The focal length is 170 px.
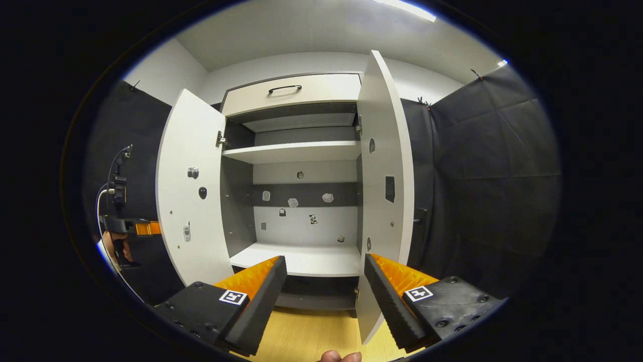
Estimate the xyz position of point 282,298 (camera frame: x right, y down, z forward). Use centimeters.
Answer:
(-16.6, 52.7, 49.0)

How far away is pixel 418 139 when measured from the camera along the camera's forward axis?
94.7 cm

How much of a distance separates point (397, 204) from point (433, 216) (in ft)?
3.342

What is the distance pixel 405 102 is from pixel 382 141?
110.4 cm

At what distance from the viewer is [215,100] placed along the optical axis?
38.82 inches

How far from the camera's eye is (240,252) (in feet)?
1.813

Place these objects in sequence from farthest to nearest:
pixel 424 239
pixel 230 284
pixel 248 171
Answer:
pixel 424 239, pixel 248 171, pixel 230 284

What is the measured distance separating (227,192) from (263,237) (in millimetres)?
363

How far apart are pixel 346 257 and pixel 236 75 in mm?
1790

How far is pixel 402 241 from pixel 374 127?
24.1 cm

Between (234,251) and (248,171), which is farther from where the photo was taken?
(248,171)

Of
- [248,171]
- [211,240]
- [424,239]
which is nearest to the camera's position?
[211,240]

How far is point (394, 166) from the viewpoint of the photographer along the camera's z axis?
208 mm

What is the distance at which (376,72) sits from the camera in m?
0.209

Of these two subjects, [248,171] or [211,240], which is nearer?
[211,240]

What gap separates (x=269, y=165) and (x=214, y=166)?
1.161 feet

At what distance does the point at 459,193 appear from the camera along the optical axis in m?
0.697

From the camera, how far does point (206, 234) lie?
0.355 meters

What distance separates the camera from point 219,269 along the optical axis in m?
0.371

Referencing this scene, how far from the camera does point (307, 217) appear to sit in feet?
2.478

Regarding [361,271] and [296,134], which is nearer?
[361,271]

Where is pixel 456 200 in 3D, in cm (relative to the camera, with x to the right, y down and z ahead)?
(80.9, 10.8, 71.6)

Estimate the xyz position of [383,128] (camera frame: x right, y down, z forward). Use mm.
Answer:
(101, -106, 240)
